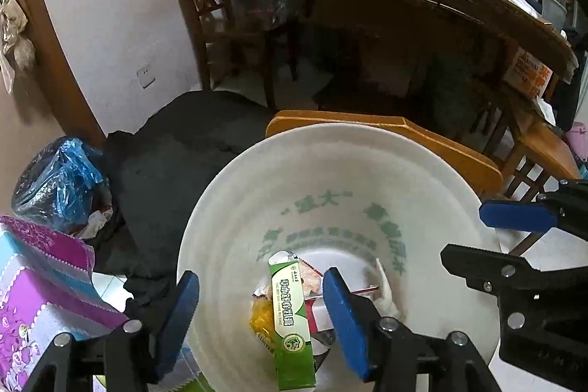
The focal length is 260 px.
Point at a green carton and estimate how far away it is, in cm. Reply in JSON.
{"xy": [290, 321], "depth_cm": 25.1}
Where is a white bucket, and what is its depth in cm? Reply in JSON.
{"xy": [217, 205], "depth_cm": 19.8}
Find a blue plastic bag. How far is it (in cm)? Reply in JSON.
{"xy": [55, 188], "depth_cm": 61.8}
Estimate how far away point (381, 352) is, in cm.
6.4
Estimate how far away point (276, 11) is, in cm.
108.8
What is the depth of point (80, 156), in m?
0.654
